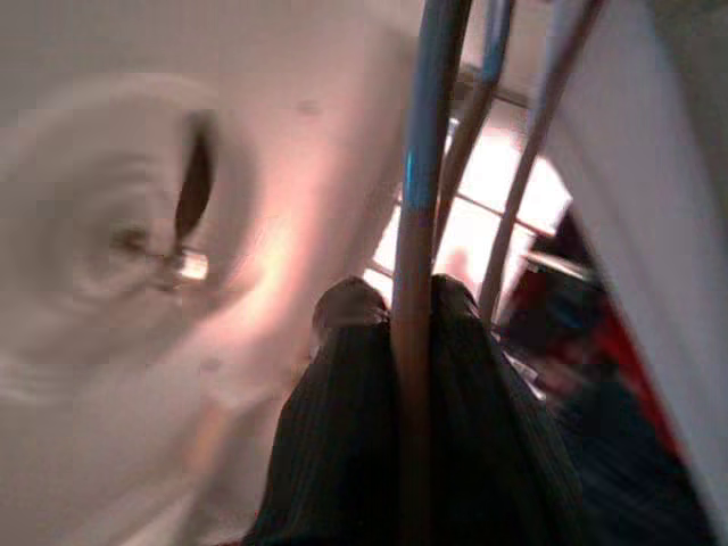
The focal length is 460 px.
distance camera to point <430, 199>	7.1 cm.
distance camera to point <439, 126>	6.7 cm.
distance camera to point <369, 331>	7.1 cm.
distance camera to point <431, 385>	6.6 cm.
